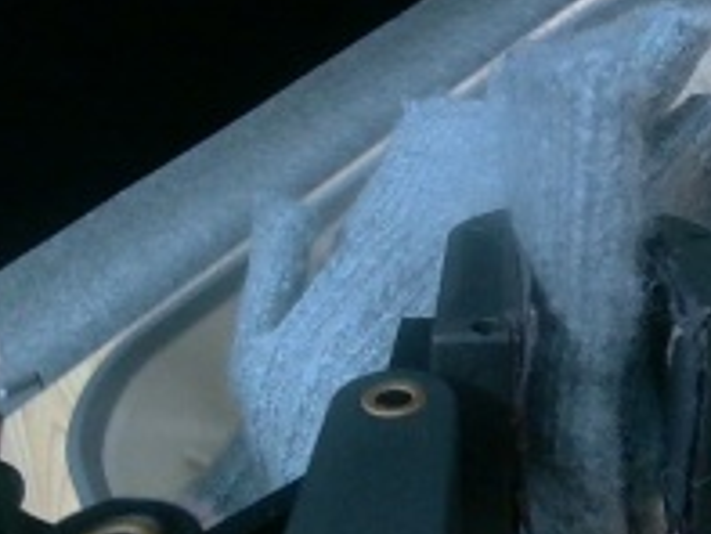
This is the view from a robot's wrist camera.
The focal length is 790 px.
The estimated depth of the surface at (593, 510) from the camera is 0.08 metres.
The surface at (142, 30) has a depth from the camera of 1.22 metres.
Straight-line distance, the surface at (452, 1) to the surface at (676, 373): 1.43 metres.
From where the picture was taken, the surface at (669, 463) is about 0.08 metres away.
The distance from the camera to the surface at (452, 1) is 1.41 metres.
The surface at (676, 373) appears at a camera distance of 0.08 metres.
